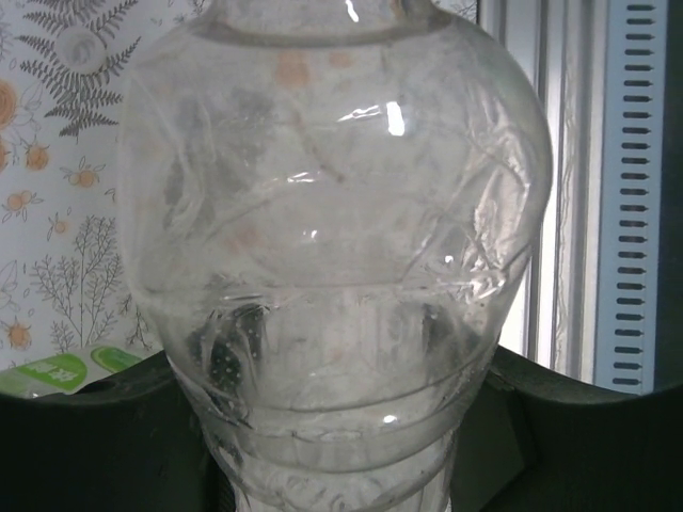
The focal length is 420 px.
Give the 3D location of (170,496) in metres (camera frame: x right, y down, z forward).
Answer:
(-0.031, 0.045, 0.077)

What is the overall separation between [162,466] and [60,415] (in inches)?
1.25

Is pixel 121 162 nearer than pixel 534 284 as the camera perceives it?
No

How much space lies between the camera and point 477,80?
1.032 feet

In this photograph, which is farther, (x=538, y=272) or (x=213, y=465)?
(x=538, y=272)

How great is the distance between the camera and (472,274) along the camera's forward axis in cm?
31.0

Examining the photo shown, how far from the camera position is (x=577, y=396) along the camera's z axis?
7.0 centimetres

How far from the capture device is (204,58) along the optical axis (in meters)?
0.315

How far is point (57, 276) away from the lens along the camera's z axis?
320 millimetres

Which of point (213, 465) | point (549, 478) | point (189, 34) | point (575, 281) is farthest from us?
point (189, 34)

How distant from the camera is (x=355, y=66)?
31.9 cm

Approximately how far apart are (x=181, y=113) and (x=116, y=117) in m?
0.053

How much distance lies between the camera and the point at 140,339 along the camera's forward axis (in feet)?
1.028

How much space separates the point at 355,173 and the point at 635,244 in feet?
0.671

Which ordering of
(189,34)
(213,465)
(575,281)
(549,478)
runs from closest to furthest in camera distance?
(549,478)
(213,465)
(575,281)
(189,34)

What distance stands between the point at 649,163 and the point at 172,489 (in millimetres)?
348

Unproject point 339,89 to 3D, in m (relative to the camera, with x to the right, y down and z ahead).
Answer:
(0.002, -0.128, 0.317)

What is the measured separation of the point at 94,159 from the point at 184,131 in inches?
2.96

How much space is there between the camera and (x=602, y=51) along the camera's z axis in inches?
11.66

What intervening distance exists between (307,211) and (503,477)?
243 mm

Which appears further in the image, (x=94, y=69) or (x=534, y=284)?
(x=94, y=69)

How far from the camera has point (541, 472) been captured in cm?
6.3

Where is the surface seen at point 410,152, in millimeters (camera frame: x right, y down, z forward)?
(54, -78, 312)
